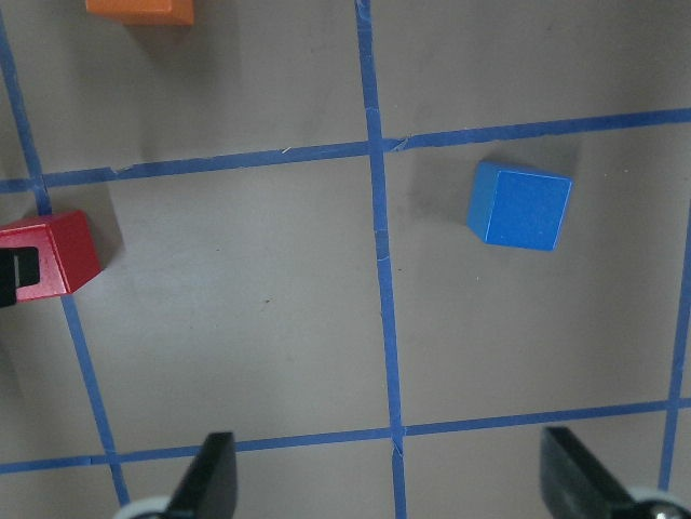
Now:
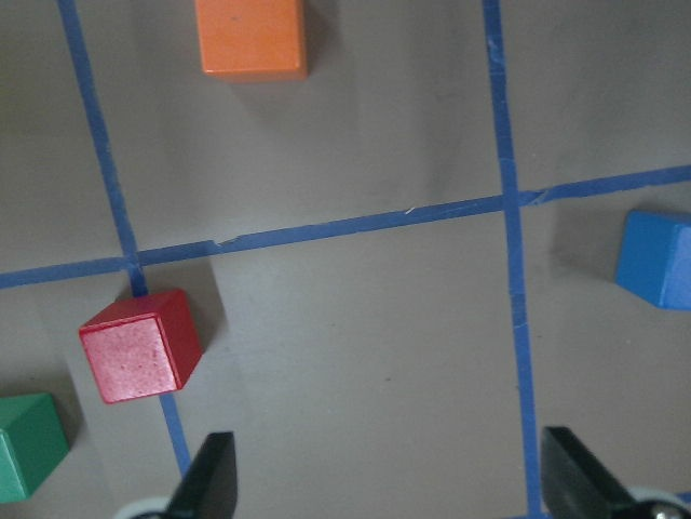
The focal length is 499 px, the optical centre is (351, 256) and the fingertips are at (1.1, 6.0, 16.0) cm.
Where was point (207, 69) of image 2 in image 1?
[90, 8]
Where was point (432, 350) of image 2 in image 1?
[306, 277]
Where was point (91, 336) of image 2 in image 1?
out of view
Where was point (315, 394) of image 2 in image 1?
[202, 311]
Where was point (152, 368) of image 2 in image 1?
[45, 274]
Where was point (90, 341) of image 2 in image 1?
out of view
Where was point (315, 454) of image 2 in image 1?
[203, 365]
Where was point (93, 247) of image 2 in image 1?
[2, 167]
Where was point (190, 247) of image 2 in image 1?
[90, 172]
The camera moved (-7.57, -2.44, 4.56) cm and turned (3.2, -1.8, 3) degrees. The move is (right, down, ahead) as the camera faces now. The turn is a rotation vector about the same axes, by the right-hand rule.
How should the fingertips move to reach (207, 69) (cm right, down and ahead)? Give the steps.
Same point in image 1: (90, 8)
Lens distortion: small
Without the rotation = (90, 8) rotated by (-3.2, 1.8, -3) degrees = (104, 58)
Parallax in x = 104 - 207 = -103 px
Pixels from centre = 104 - 351 = -247 px
Depth = (focal length * move right - pixels from centre * move ahead) / parallax = (499 * (-7.57) - (-247) * 4.56) / (-103) = (-3777.43 - (-1126.32)) / (-103) = -2651.11 / (-103) = 25.7 cm
Right of the camera = (x - centre x) * depth / focal length = (207 - 351) * 25.7 / 499 = -7.4 cm
Down from the camera = (y - centre y) * depth / focal length = (69 - 256) * 25.7 / 499 = -9.6 cm
Offset = (right, down, depth) - fingertips = (-7.4, -9.6, 25.7) - (1.1, 6.0, 16.0) = (-8.5, -15.6, 9.7) cm
Would closing now pinch that exact spot? no
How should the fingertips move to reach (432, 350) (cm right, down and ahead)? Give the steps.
Same point in image 1: (306, 277)
Lens distortion: small
Without the rotation = (306, 277) rotated by (-3.2, 1.8, -3) degrees = (324, 307)
Parallax in x = 324 - 432 = -108 px
Pixels from centre = 324 - 351 = -27 px
Depth = (focal length * move right - pixels from centre * move ahead) / parallax = (499 * (-7.57) - (-27) * 4.56) / (-108) = (-3777.43 - (-123.12)) / (-108) = -3654.31 / (-108) = 33.8 cm
Right of the camera = (x - centre x) * depth / focal length = (432 - 351) * 33.8 / 499 = 5.5 cm
Down from the camera = (y - centre y) * depth / focal length = (350 - 256) * 33.8 / 499 = 6.4 cm
Offset = (right, down, depth) - fingertips = (5.5, 6.4, 33.8) - (1.1, 6.0, 16.0) = (4.4, 0.4, 17.8) cm
Would closing now pinch that exact spot? no
